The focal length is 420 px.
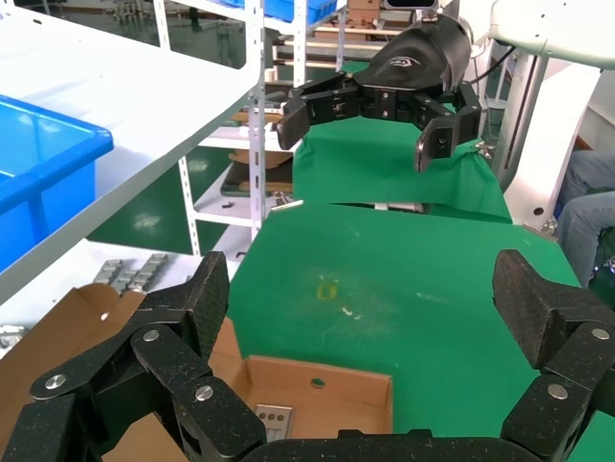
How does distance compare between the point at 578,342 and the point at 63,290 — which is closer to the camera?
the point at 578,342

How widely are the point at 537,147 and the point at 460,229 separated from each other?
1124mm

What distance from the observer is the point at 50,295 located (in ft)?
2.74

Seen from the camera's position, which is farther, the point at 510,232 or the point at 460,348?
the point at 510,232

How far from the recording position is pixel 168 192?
95.86 inches

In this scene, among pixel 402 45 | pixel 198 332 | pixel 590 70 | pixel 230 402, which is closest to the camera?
pixel 230 402

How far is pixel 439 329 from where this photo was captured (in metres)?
0.62

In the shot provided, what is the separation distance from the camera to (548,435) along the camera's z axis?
72 mm

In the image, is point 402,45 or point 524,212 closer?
point 402,45

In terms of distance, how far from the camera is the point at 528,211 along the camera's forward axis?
6.032ft

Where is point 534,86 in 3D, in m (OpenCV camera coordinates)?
(0.892, -0.568, 1.589)

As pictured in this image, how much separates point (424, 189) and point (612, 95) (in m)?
2.23

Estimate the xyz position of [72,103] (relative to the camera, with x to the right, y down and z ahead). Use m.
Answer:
(-0.296, -0.161, 0.544)

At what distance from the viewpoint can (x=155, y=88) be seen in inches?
24.77

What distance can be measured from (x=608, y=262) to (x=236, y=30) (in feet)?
13.42

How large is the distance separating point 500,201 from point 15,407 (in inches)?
49.69

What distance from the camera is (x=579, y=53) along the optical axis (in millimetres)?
526

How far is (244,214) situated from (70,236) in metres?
1.36

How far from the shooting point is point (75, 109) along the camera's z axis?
1.746 ft

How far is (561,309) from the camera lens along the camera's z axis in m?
0.11

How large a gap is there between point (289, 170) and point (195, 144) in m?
1.10

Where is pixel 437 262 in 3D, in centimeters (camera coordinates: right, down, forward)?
(24.1, 5.8, 75.9)

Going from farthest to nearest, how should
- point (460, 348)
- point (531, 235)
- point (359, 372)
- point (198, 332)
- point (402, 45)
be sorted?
point (531, 235), point (460, 348), point (359, 372), point (402, 45), point (198, 332)
